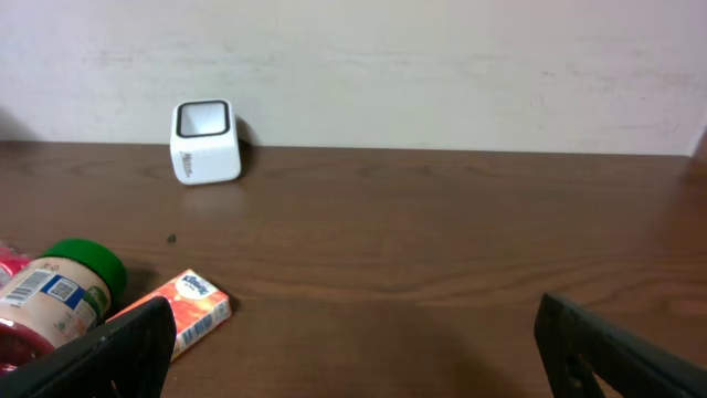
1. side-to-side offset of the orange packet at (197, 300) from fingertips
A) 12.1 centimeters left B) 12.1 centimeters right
A) 12.1 centimeters left
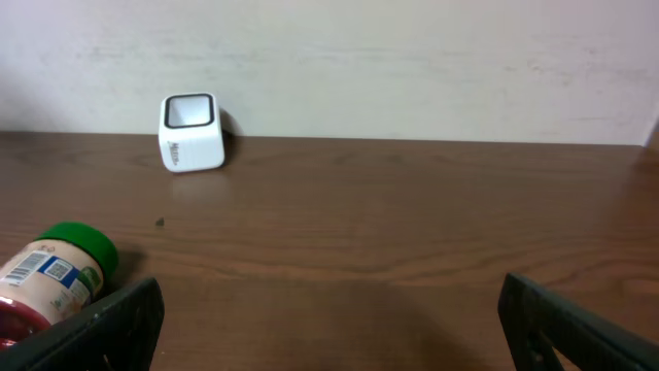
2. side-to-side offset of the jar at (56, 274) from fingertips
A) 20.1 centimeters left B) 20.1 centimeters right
A) 20.1 centimeters left
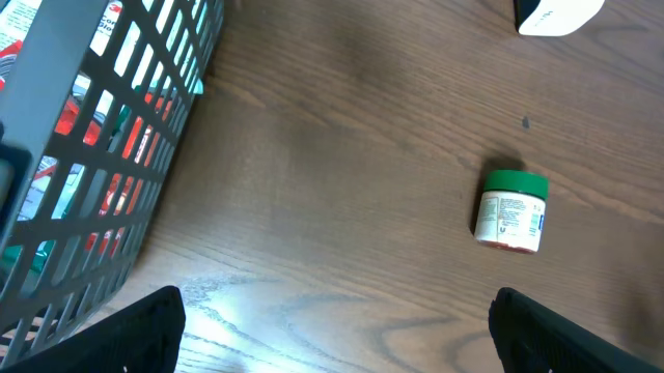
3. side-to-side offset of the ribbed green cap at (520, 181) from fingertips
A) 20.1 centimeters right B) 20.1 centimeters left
A) 20.1 centimeters right
